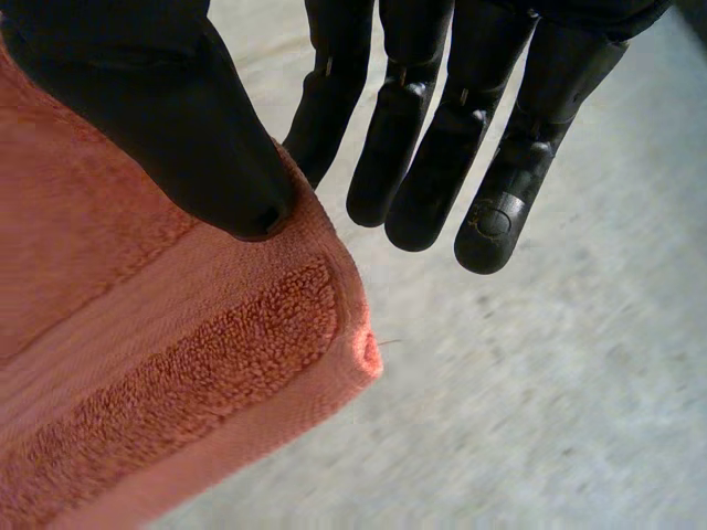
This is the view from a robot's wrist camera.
How far back from the lens is the spot at pixel (380, 283)? -> 23.7 inches
How far back from the lens is the spot at pixel (547, 256)? -> 27.9 inches
How far back from the lens is the spot at pixel (284, 23)? -> 26.1 inches
How far back from the lens is the spot at pixel (578, 229)? -> 29.4 inches
How far back from the lens is the spot at pixel (665, 94)? -> 36.4 inches
How far back from the lens is the spot at pixel (685, 341)? -> 29.3 inches
What is the distance between the camera and the spot at pixel (538, 393)? -> 24.9 inches
